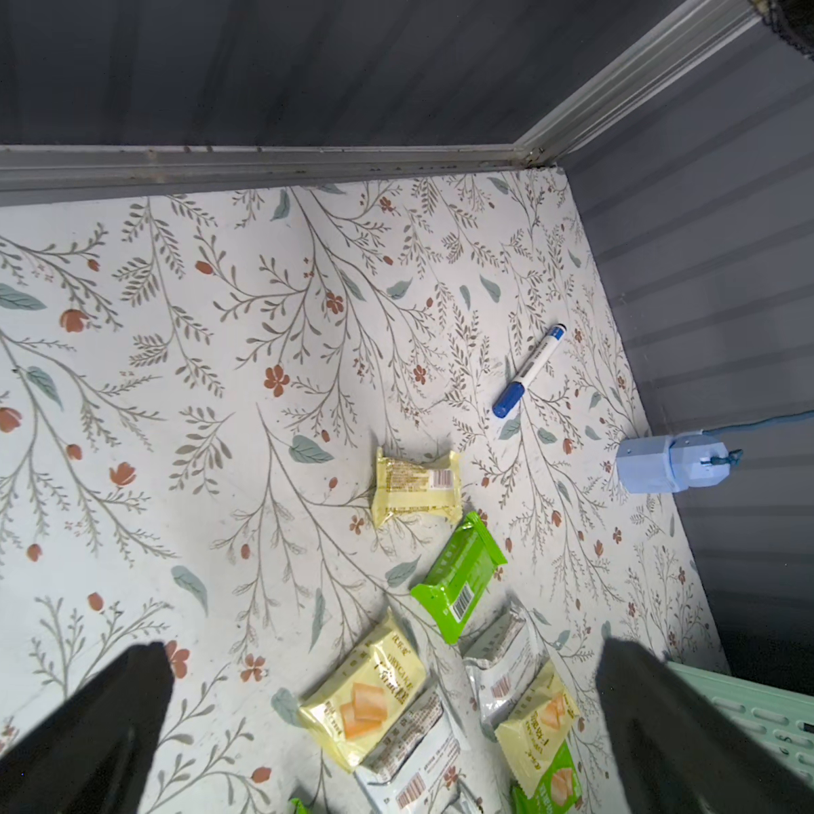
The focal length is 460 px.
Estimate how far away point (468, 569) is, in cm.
35.9
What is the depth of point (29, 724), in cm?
21.0
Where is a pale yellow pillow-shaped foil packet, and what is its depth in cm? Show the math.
Location: (371, 688)
Opposite edges: (340, 664), (398, 717)
Apparent size = √((398 - 340)² + (717 - 664)²) = 79 px
Physical size ≈ 4.8 cm
Distance = focal length · physical size / apparent size = 460 · 4.8 / 79 = 27.9 cm
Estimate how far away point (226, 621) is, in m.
0.27
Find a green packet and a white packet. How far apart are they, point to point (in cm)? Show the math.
Green packet: at (452, 586), depth ≈ 34.4 cm
White packet: at (507, 654), depth ≈ 35.5 cm
Offset in the image plane ≈ 6.9 cm
Depth offset = 35.5 - 34.4 = 1.1 cm
Total distance = √(offset in the image plane² + depth offset²) = √(6.9² + 1.1²) = 7.0 cm
